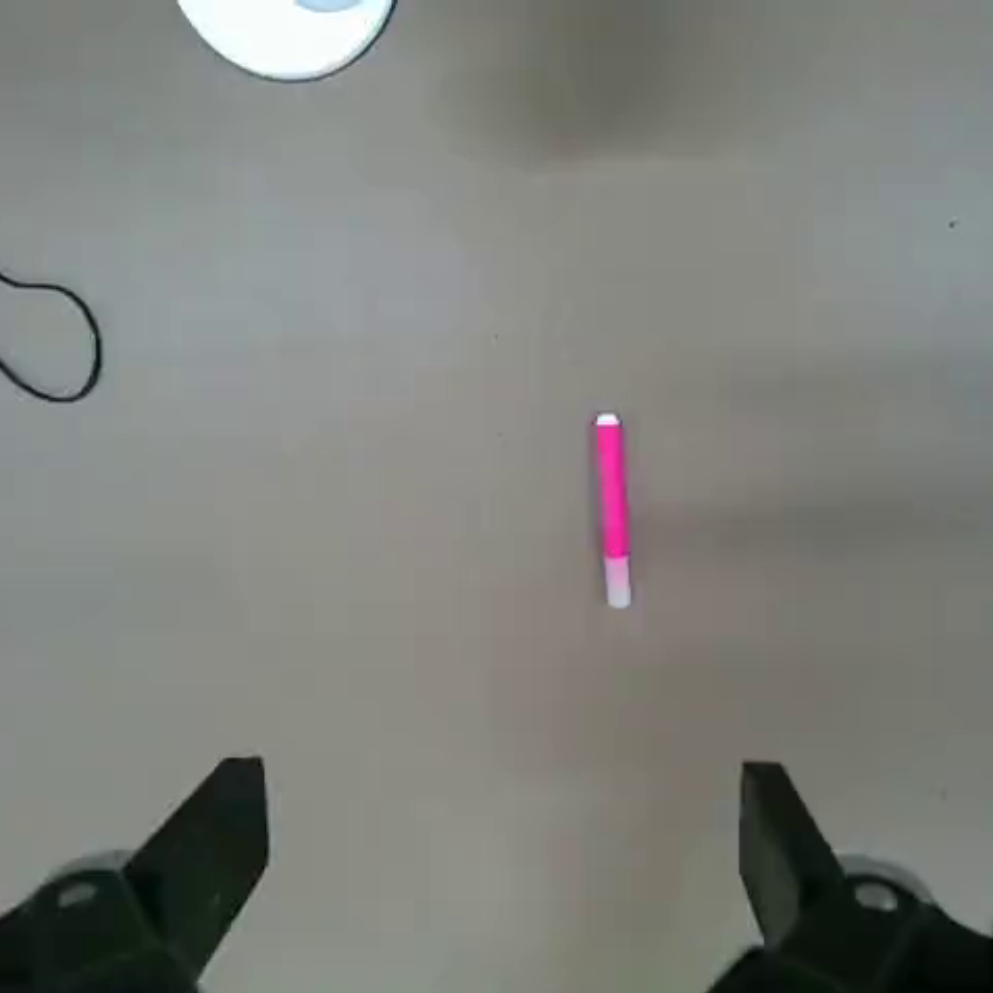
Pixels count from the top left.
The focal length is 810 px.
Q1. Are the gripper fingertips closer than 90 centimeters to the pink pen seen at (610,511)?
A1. yes

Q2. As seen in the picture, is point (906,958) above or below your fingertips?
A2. below

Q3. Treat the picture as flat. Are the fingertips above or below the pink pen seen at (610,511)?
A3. below

